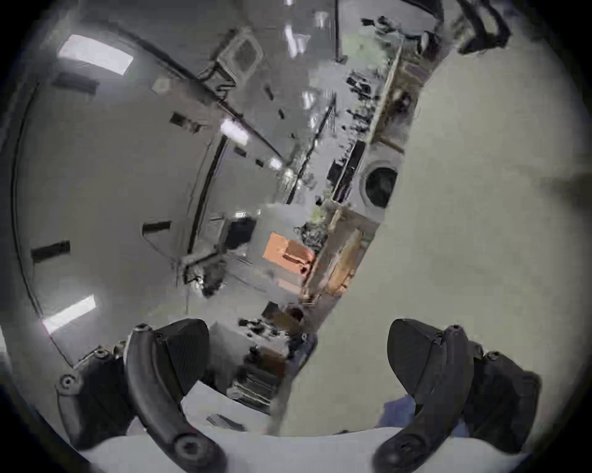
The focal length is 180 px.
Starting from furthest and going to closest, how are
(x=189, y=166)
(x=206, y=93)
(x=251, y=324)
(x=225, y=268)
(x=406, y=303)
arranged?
1. (x=225, y=268)
2. (x=189, y=166)
3. (x=251, y=324)
4. (x=206, y=93)
5. (x=406, y=303)

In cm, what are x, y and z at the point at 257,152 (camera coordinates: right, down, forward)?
(-194.8, -432.5, 815.9)

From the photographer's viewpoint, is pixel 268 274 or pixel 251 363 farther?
pixel 268 274

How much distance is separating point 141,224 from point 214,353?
4.770m

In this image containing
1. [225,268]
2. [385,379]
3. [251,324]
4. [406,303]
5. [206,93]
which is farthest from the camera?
[225,268]

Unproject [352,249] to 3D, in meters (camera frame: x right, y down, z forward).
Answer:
(0.562, 0.129, 1.677)

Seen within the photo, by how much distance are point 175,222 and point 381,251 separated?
6.318 m

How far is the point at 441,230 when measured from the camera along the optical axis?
0.340 m

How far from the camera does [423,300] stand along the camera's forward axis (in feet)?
1.027

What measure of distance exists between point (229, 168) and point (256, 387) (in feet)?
25.745

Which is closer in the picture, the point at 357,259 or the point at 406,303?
the point at 406,303

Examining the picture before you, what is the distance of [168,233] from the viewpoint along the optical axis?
4.969m

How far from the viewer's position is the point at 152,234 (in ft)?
14.090

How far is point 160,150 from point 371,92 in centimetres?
553.9

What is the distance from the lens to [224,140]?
11.762ft

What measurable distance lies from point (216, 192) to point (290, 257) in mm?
4113

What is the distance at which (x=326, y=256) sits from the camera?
1.544 meters

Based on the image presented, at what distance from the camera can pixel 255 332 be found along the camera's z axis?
336.4cm

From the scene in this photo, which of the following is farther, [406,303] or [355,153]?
[355,153]

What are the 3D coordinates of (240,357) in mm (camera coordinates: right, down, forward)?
(-1740, 3817, 4519)

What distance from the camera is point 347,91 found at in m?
4.840

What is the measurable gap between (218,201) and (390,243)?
767.0 centimetres

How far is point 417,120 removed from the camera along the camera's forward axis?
0.699 metres
